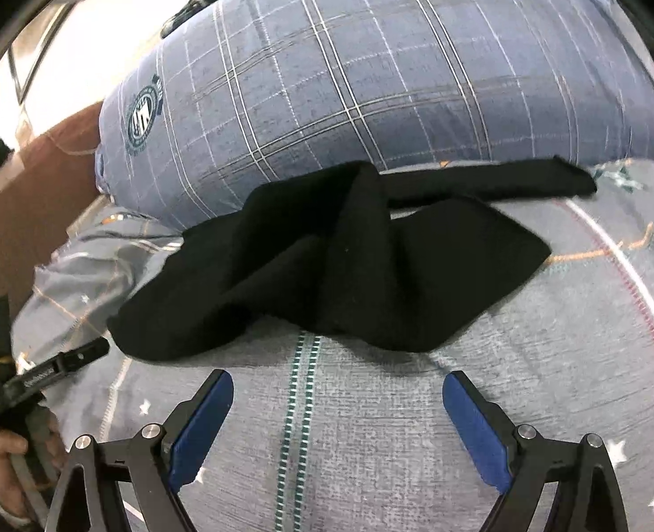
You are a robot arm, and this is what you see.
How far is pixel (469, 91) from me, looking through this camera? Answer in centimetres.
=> ~26.6 centimeters
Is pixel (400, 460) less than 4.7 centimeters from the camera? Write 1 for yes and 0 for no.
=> 0
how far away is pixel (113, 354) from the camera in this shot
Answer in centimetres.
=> ~26.6 centimeters
